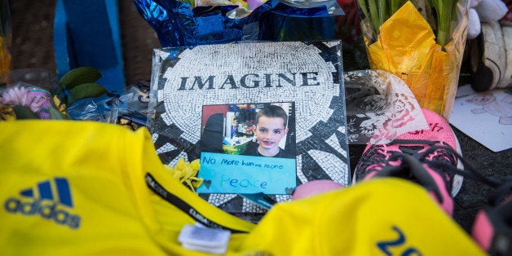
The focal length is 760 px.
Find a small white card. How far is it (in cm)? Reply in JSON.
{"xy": [484, 116], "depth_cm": 101.0}
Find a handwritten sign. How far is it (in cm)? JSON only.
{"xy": [246, 174], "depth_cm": 81.5}
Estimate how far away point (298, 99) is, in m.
0.86
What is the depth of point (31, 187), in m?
0.65
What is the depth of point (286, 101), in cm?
86.1
